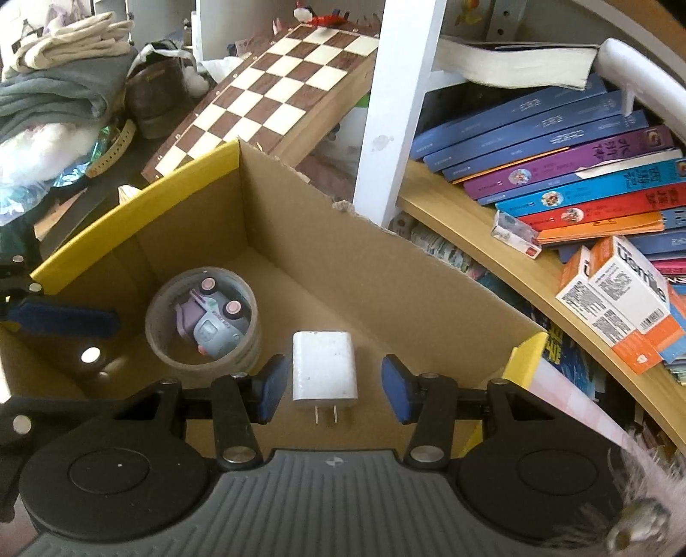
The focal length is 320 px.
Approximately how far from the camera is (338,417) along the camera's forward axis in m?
0.215

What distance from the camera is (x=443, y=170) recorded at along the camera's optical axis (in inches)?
12.66

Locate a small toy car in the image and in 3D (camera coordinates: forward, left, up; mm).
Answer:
[215, 326], at (206, 79, -28)

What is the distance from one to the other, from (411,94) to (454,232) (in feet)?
0.444

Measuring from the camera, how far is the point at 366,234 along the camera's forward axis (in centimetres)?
18.2

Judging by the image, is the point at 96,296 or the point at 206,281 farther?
the point at 206,281

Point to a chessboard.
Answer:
[275,86]

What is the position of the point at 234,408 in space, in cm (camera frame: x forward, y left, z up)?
(7.8, 2.6, -3.3)

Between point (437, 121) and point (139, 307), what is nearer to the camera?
point (139, 307)

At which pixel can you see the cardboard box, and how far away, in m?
[399,274], 0.184 m

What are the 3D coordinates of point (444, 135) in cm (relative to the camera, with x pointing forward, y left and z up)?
(29.5, -11.8, 15.7)

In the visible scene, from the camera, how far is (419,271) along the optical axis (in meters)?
0.171

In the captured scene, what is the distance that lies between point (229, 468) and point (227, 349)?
0.533ft

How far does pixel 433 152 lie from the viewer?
31.7 cm

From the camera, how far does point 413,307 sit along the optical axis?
0.632 feet

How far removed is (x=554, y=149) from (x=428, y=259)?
0.650 feet

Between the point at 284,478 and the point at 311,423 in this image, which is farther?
the point at 311,423

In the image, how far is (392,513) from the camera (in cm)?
3.8

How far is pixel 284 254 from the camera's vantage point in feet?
0.855

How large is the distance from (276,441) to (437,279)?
0.496ft

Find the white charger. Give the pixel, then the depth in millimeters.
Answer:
(325, 371), 207 millimeters
